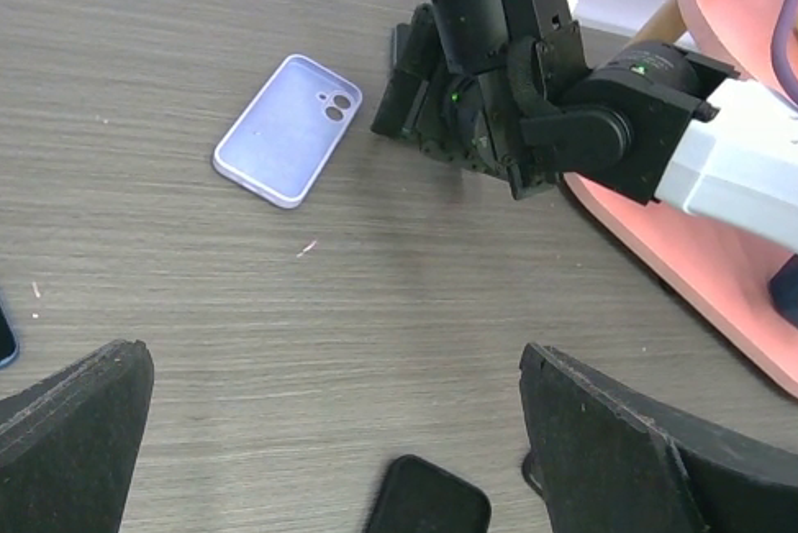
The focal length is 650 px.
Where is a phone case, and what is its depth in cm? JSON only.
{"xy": [279, 143], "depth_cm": 51.6}
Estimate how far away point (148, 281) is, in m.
0.43
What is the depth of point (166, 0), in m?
0.55
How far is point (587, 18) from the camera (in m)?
0.79
